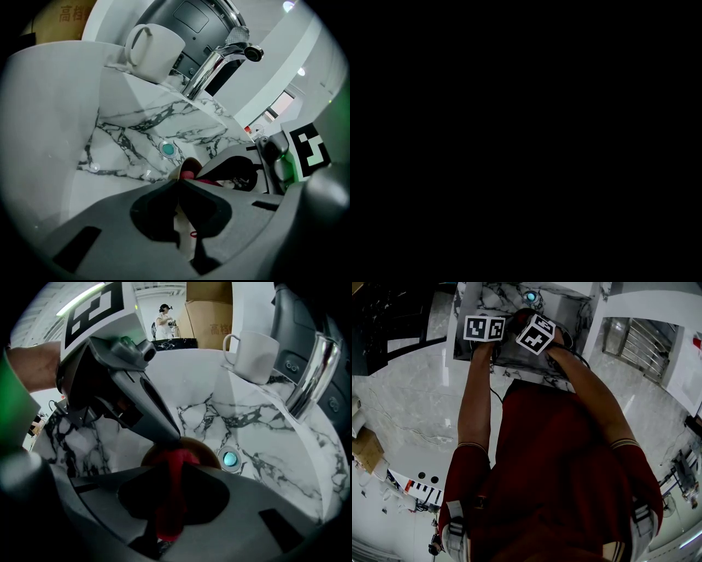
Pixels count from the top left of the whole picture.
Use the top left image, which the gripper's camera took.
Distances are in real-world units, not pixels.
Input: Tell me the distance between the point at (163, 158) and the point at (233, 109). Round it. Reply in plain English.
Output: About 0.45 metres, straight-line.
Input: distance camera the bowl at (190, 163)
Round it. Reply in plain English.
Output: Depth: 0.15 metres.
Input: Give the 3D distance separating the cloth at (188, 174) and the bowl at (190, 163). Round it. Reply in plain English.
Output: They're about 0.02 metres apart.
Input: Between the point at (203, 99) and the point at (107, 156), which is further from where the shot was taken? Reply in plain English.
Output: Looks like the point at (203, 99).
